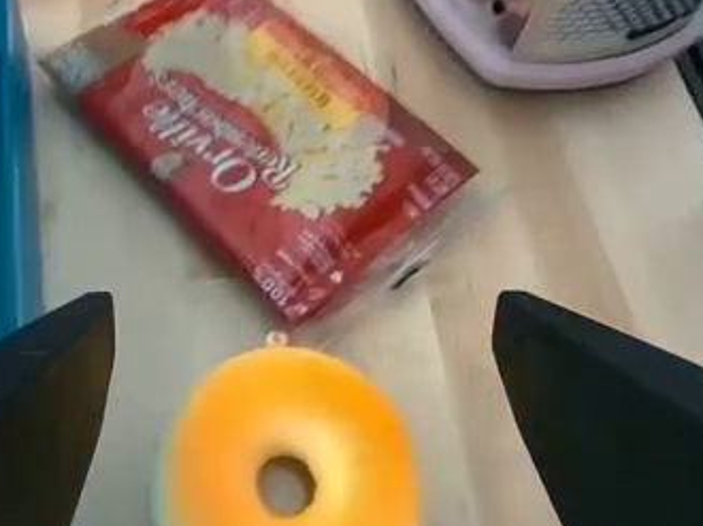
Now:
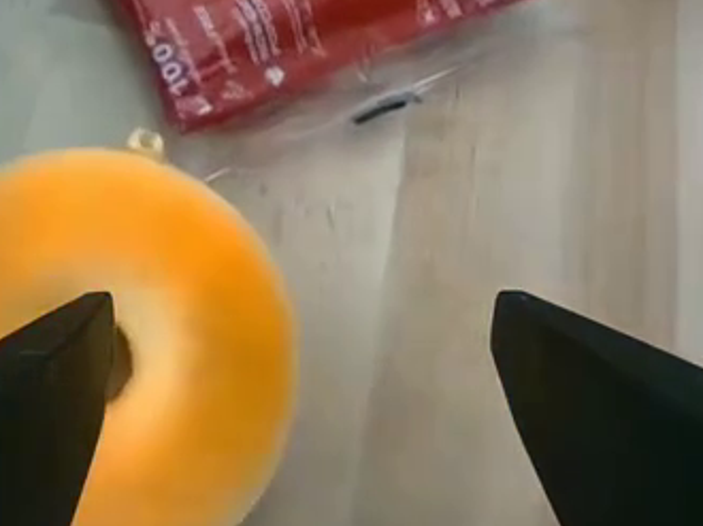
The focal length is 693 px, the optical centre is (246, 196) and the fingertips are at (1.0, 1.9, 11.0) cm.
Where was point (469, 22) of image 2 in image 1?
[439, 206]
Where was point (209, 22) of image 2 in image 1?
[288, 257]
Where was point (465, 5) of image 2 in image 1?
[432, 198]
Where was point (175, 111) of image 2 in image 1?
[286, 316]
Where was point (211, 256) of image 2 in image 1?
[343, 391]
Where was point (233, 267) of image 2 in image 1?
[357, 394]
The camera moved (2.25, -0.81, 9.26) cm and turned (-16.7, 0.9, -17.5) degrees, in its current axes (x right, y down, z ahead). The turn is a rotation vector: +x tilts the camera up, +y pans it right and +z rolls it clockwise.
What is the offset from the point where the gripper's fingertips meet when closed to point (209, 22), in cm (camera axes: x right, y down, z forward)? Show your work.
In image 1: (288, 257)
Lens distortion: small
With the camera's turn undone = (288, 257) rotated by (16.7, -0.9, 17.5) degrees = (288, 65)
Shift in x = 288 - 209 = 79 px
Pixels from centre = 288 - 246 = 42 px
Depth = (focal length × move right - pixels from centre × move ahead) / shift = (693 × 2.25 - 42 × 9.26) / 79 = (1559.25 - 388.92) / 79 = 1170.33 / 79 = 14.8 cm
Right of the camera = (x - centre x) × depth / focal length = (209 - 246) × 14.8 / 693 = -0.8 cm
Down from the camera = (y - centre y) × depth / focal length = (22 - 196) × 14.8 / 693 = -3.7 cm
Offset = (right, down, depth) - fingertips = (-0.8, -3.7, 14.8) - (1.0, 1.9, 11.0) = (-1.8, -5.6, 3.8) cm
Would the fingertips close on that exact spot? no
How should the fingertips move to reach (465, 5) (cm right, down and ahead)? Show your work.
In image 1: (432, 198)
Lens distortion: small
With the camera's turn undone = (432, 198) rotated by (16.7, -0.9, 17.5) degrees = (448, 51)
Shift in y = 51 - 5 = 46 px
Pixels from centre = 51 - 196 = -145 px
Depth = (focal length × move down - pixels from centre × move ahead) / shift = (693 × (-0.81) - (-145) × 9.26) / 46 = (-561.33 - (-1342.7)) / 46 = 781.37 / 46 = 17.0 cm
Right of the camera = (x - centre x) × depth / focal length = (465 - 246) × 17.0 / 693 = 5.4 cm
Down from the camera = (y - centre y) × depth / focal length = (5 - 196) × 17.0 / 693 = -4.7 cm
Offset = (right, down, depth) - fingertips = (5.4, -4.7, 17.0) - (1.0, 1.9, 11.0) = (4.4, -6.6, 6.0) cm
Would the fingertips close on that exact spot? no
